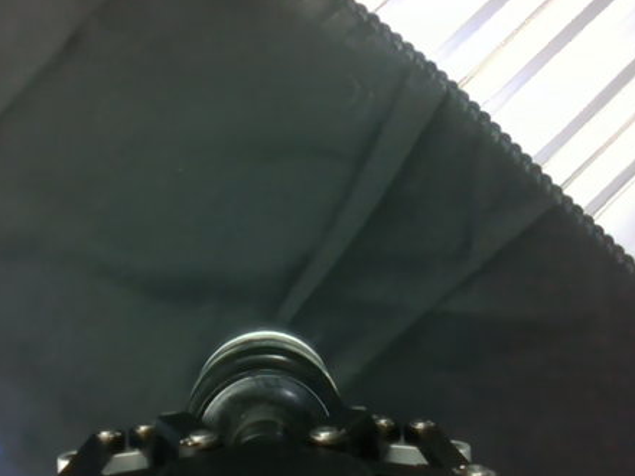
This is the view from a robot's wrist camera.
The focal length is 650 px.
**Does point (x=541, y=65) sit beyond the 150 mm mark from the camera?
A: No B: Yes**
B

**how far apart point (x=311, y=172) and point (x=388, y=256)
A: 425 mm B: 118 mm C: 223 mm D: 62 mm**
D

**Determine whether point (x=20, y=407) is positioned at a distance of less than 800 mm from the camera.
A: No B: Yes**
B

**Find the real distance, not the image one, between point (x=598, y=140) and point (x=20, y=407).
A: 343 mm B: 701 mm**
A

